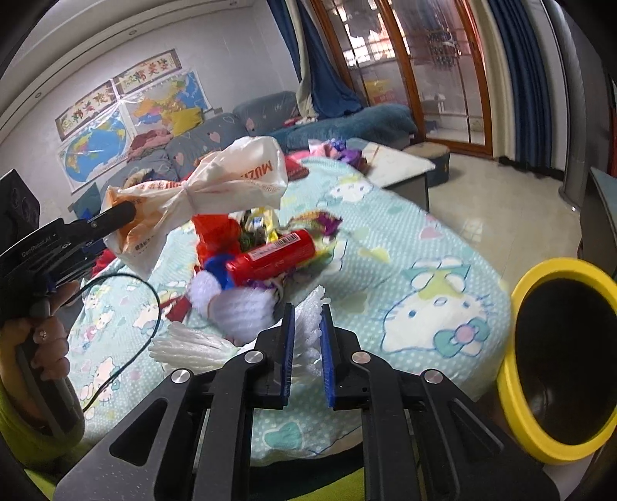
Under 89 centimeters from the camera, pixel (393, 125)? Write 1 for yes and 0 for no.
0

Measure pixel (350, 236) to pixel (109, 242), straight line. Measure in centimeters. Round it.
26

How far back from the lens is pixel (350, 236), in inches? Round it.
12

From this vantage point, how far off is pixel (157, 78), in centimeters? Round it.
185

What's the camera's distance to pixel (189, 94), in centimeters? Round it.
221

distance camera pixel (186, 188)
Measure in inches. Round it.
7

